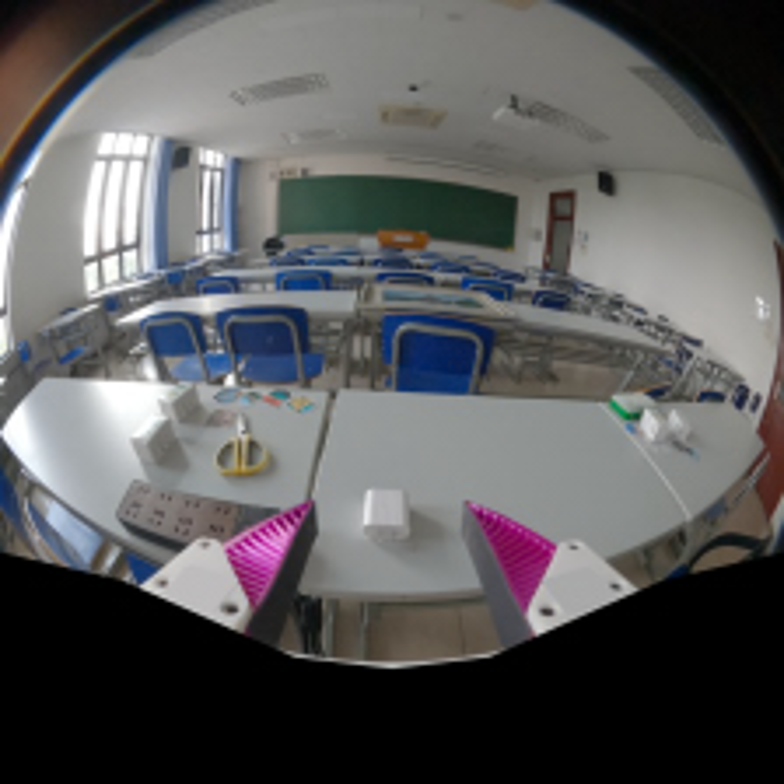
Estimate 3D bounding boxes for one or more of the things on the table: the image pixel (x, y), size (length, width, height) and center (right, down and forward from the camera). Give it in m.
1. white box: [386, 519]; [0.048, 0.046, 0.027]; [-0.006, 0.140, 0.324] m

